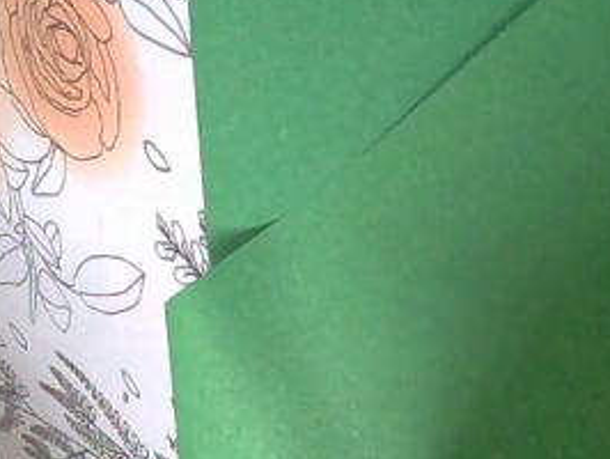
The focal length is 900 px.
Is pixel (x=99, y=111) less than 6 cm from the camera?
No
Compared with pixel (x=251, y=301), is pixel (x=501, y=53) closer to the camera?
Yes
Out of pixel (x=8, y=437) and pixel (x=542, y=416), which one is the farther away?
Pixel (x=8, y=437).
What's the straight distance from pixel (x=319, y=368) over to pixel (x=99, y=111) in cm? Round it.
About 4 cm.
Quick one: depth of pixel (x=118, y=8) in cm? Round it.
10 cm, roughly.
